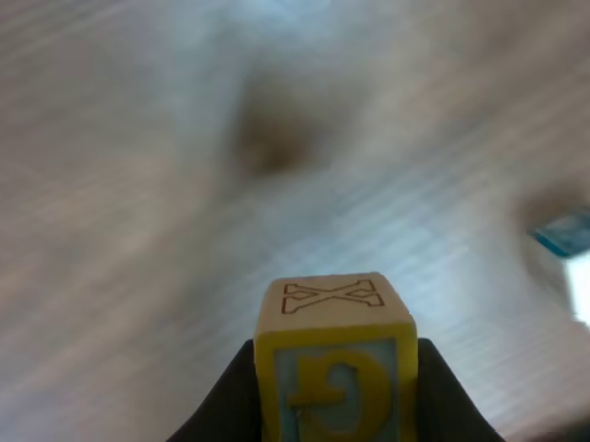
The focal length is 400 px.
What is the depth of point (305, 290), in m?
0.090
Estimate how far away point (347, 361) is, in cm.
7.4
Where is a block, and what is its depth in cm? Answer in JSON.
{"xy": [337, 337], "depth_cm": 7.3}
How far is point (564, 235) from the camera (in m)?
0.164
